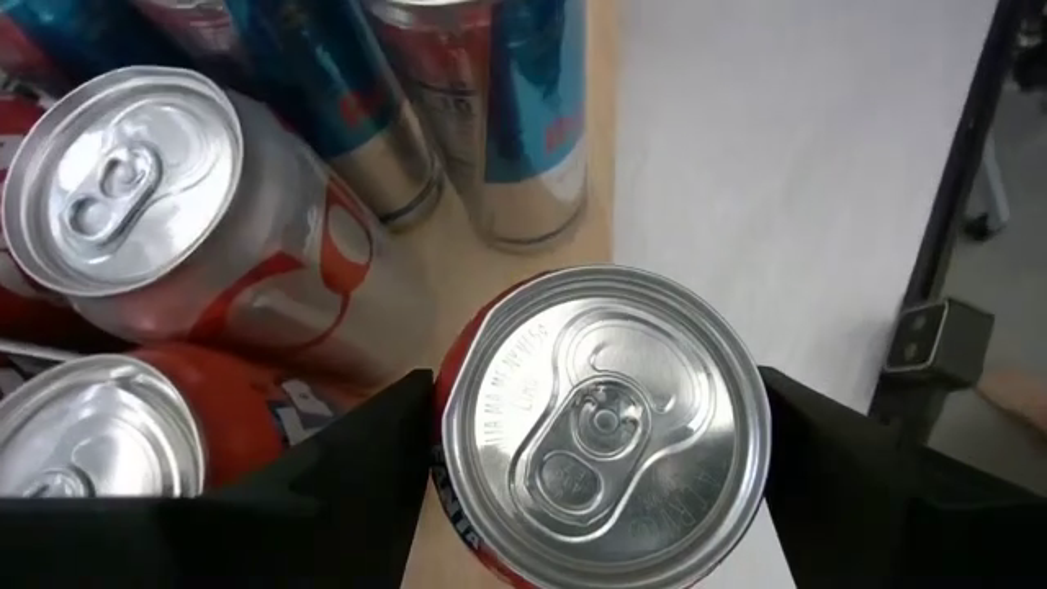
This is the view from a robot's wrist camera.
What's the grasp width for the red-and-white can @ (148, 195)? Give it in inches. 2.1 inches.
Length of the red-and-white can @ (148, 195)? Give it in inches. 5.3 inches.
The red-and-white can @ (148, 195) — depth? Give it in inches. 4.3 inches.
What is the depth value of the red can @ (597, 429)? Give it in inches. 3.3 inches.
